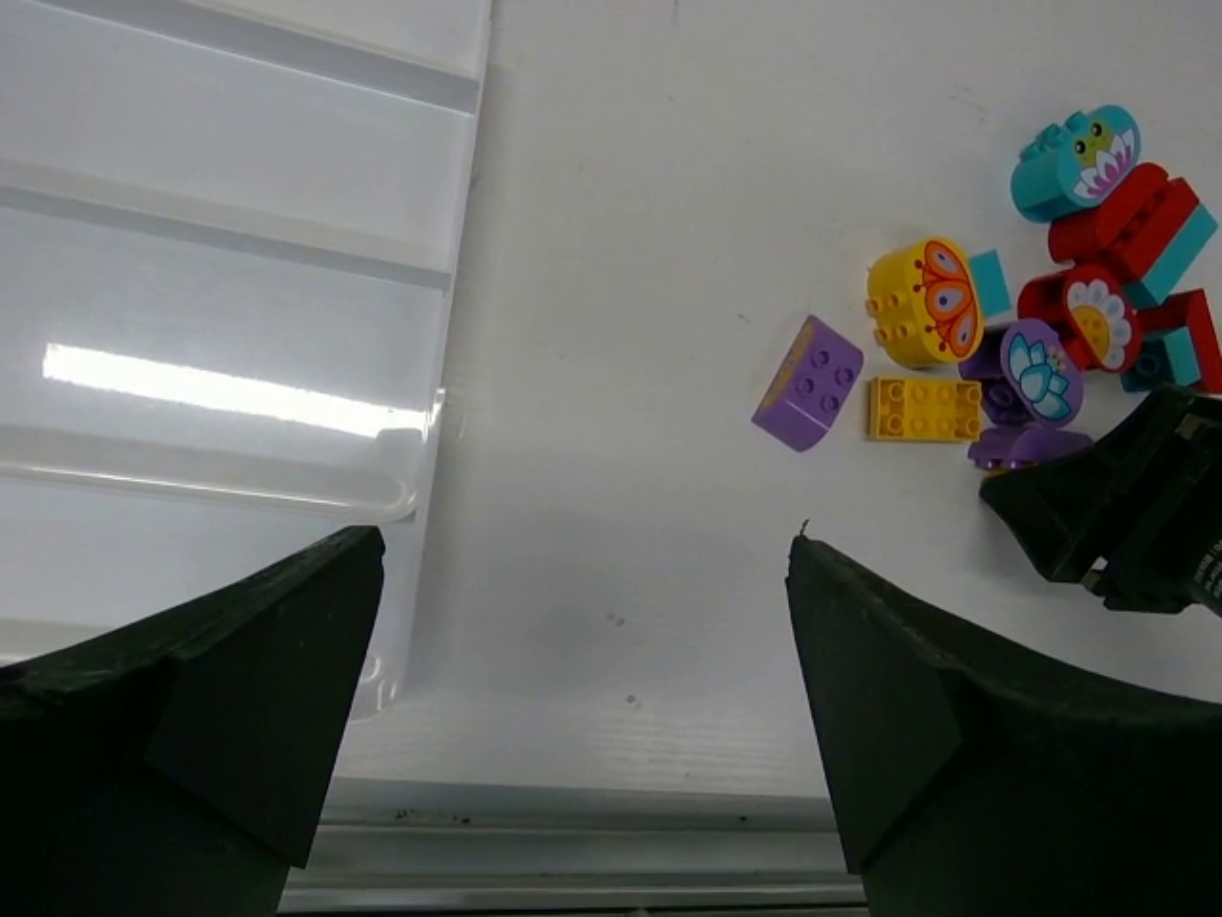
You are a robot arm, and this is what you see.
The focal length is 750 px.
[request] Verify: width of the purple brick at pixel (x=812, y=383) > 7.8cm?
[reply] No
[request] how long the purple brick at pixel (x=812, y=383) in real life
[reply] About 5.9cm, I think.
